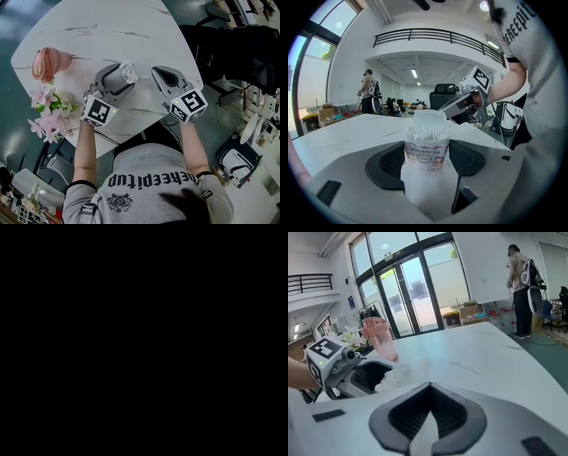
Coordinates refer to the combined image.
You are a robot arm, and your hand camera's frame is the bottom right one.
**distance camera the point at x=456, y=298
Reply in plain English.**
Its depth is about 234 centimetres.

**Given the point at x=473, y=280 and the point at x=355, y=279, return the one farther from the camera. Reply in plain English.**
The point at x=355, y=279 is the farther one.

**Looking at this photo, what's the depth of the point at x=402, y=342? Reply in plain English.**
Close to 57 centimetres.

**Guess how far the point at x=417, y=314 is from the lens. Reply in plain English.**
Depth: 281 centimetres.

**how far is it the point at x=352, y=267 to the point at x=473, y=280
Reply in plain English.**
About 399 centimetres.

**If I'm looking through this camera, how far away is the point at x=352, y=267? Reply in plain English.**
It's 235 centimetres away.

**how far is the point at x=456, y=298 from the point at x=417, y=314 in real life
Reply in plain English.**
Roughly 119 centimetres.

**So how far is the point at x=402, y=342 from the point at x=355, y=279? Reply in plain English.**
It comes to 385 centimetres.

